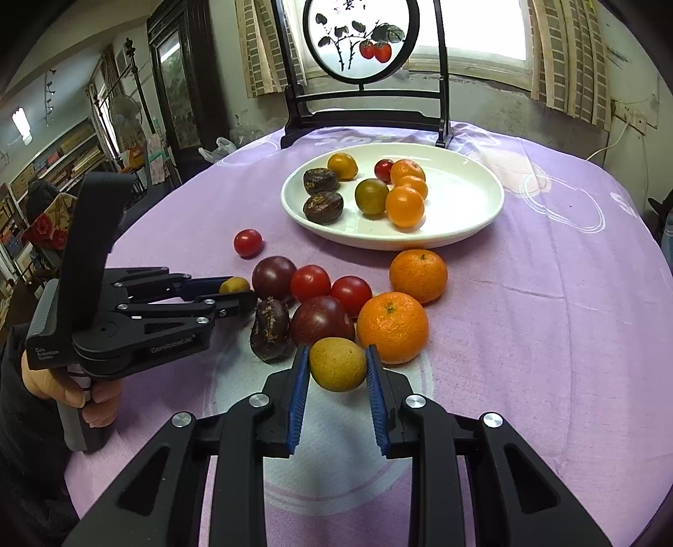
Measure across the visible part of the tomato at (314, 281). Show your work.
Actual size ≈ 2.9 cm
Edges: (290, 288), (329, 277)
Size in pixels = √((329 - 290)² + (288 - 277)²) = 41 px
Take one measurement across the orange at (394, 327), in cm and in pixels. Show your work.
Actual size ≈ 4.4 cm
Edges: (365, 304), (421, 348)
Size in pixels = √((421 - 365)² + (348 - 304)²) = 71 px
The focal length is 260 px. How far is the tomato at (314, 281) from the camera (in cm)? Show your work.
Depth = focal length · actual size / size in pixels = 260 · 2.9 / 41 = 18.4 cm
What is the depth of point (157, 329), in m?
0.117
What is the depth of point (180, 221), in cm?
34.6
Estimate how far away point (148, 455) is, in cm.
4.3
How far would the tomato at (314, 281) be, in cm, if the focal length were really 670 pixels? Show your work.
Depth = focal length · actual size / size in pixels = 670 · 2.9 / 41 = 47.4 cm
